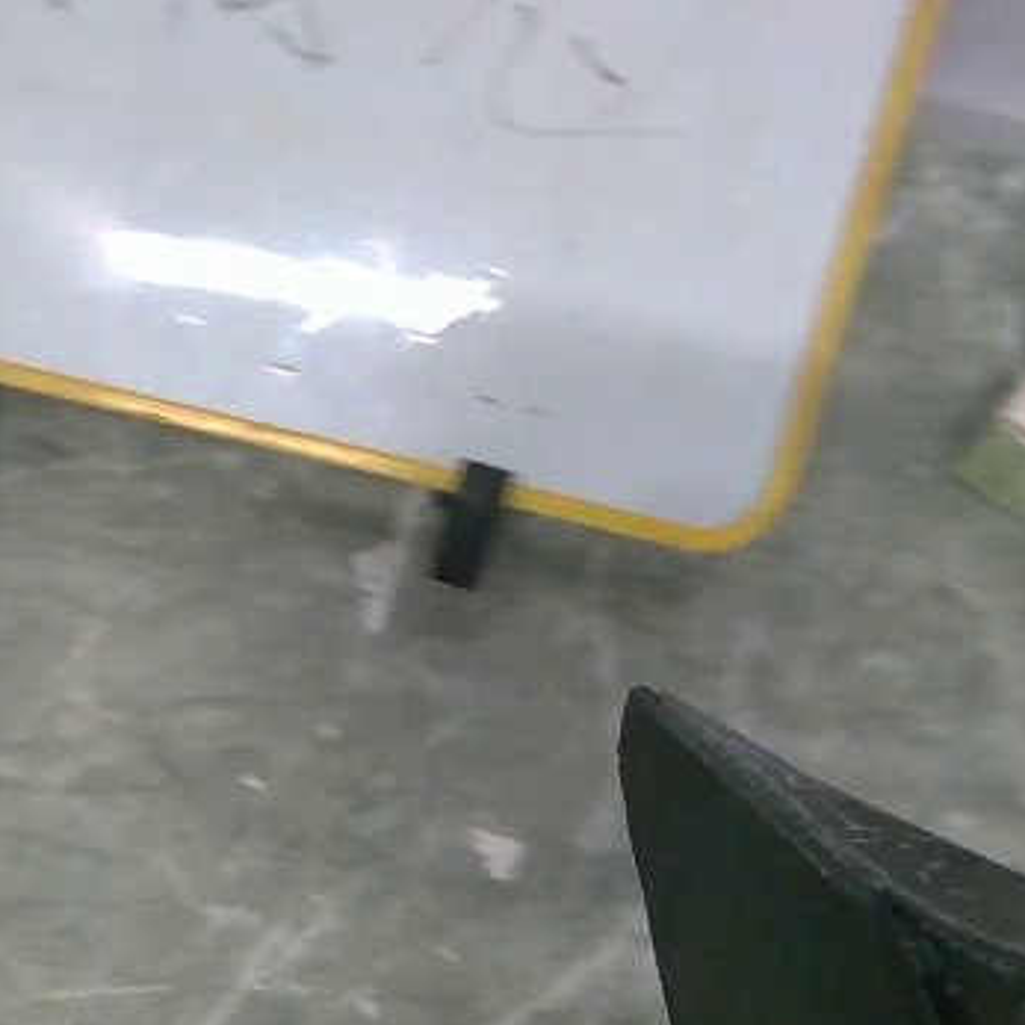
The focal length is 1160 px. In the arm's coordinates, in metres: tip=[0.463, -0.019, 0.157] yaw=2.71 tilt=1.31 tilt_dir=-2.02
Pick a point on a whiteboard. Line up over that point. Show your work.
Whiteboard: pixel (403, 166)
Going straight down, the gripper lands at: (319, 903)
Offset right in the image ≈ 0.015 m
Offset up in the image ≈ 0.164 m
Image right, in the arm's axes = (cos(yaw), sin(yaw)) = (cos(2.71), sin(2.71)) = (-0.908, 0.418)
Image up, in the arm's axes = (-sin(yaw), cos(yaw)) = (-0.418, -0.908)
Move = offset right · image right + offset up · image up = 0.015 · (-0.908, 0.418) + 0.164 · (-0.418, -0.908) = (-0.082, -0.143) m
New position = tip + move = (0.463, -0.019) + (-0.082, -0.143) = (0.381, -0.162) m
Length of the move = √((-0.082)² + (-0.143)²) = 0.165 m
Lined up before moving (within 0.02 m)? 0.165 ≥ 0.02, so no
